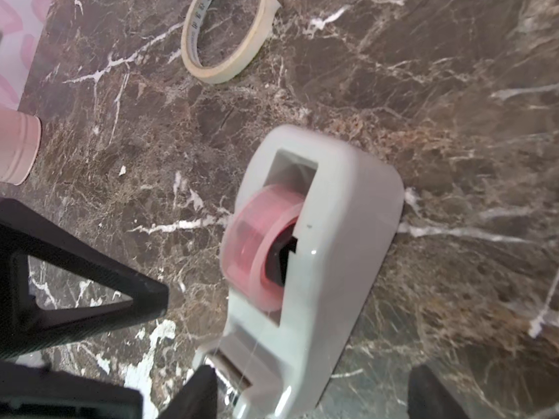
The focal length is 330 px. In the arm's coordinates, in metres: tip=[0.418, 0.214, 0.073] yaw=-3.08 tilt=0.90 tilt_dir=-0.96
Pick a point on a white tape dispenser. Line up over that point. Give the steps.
White tape dispenser: at (320, 199)
Where the gripper would land: (390, 351)
Error right in the picture ≈ -0.005 m
Error up in the picture ≈ 0.053 m
Picture right, in the arm's axes = (cos(yaw), sin(yaw)) = (cos(-3.08), sin(-3.08)) = (-0.998, -0.062)
Picture up, in the arm's axes = (-sin(yaw), cos(yaw)) = (0.062, -0.998)
Move = error right × picture right + error up × picture up = -0.005 × (-0.998, -0.062) + 0.053 × (0.062, -0.998) = (0.008, -0.053) m
New position = tip + move = (0.418, 0.214) + (0.008, -0.053) = (0.426, 0.161) m
Distance to move = √(0.008² + (-0.053)²) = 0.054 m
Already lined up (within 0.02 m)? 0.054 ≥ 0.02, so no
